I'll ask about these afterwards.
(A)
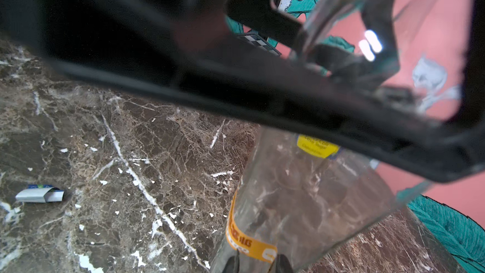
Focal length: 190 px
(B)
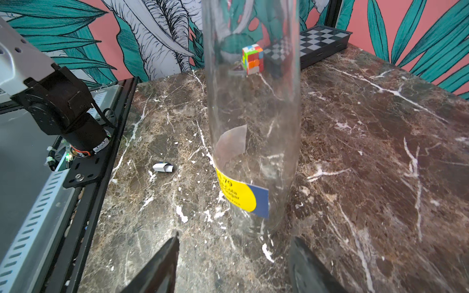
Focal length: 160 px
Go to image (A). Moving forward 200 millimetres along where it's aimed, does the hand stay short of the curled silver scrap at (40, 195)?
no
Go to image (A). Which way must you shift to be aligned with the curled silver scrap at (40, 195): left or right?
That's left.
